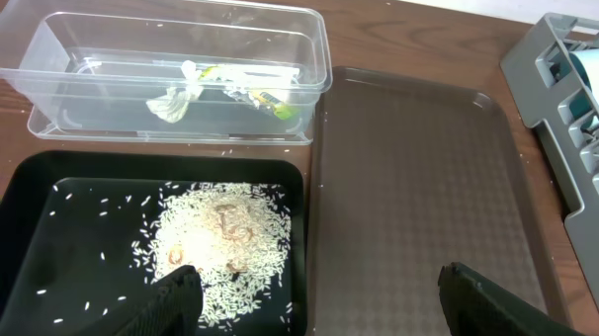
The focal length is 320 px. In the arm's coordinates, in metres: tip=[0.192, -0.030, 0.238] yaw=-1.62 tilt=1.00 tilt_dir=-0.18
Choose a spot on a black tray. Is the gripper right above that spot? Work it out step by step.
Black tray: pixel (69, 170)
Going straight down, the gripper lands at: (263, 332)
Offset right in the image ~ -0.217 m
Offset up in the image ~ 0.145 m
Image right, in the arm's axes = (cos(yaw), sin(yaw)) = (cos(-1.62), sin(-1.62)) = (-0.049, -0.999)
Image up, in the arm's axes = (-sin(yaw), cos(yaw)) = (0.999, -0.049)
Move = offset right * image right + offset up * image up = -0.217 * (-0.049, -0.999) + 0.145 * (0.999, -0.049) = (0.155, 0.210) m
Goal = tip + move = (0.192, -0.030) + (0.155, 0.210) = (0.347, 0.180) m
Length of the move = sqrt(0.155**2 + 0.210**2) = 0.261 m
Lined up (within 0.02 m)? 0.261 >= 0.02, so no
